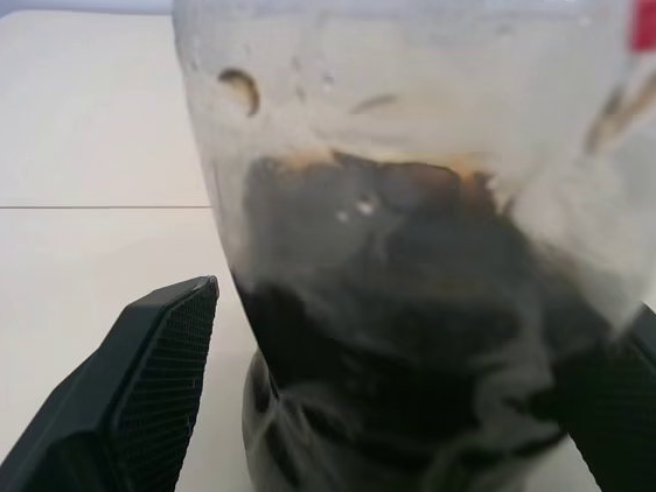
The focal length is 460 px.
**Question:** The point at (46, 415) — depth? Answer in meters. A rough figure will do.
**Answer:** That's 0.06 m.

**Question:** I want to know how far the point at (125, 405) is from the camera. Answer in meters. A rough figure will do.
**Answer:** Depth: 0.06 m.

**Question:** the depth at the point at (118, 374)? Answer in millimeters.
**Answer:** Roughly 63 mm from the viewpoint.

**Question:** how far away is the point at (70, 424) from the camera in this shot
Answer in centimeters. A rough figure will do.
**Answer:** It's roughly 6 cm from the lens.

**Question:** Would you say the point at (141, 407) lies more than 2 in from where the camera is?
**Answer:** Yep

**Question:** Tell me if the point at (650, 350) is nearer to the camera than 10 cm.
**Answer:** Yep

